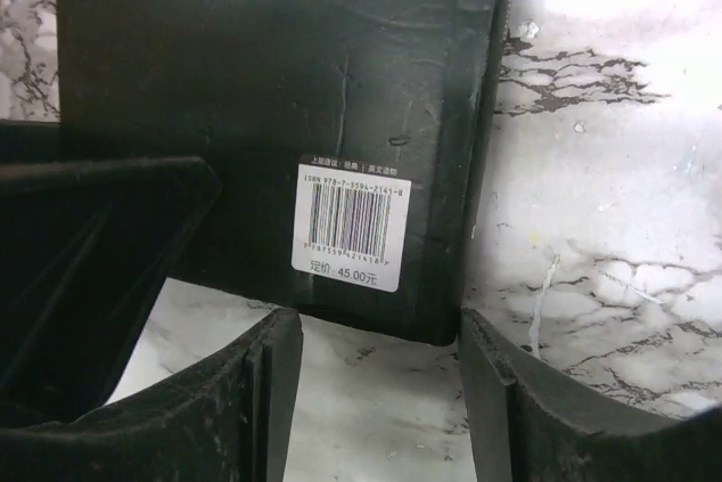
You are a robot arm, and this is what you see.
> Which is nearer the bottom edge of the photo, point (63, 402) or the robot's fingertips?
Point (63, 402).
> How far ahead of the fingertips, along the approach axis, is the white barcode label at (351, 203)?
20 millimeters forward.
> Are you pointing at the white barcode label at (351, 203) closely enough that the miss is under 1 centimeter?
no
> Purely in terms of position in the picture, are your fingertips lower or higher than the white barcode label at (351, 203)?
Lower.
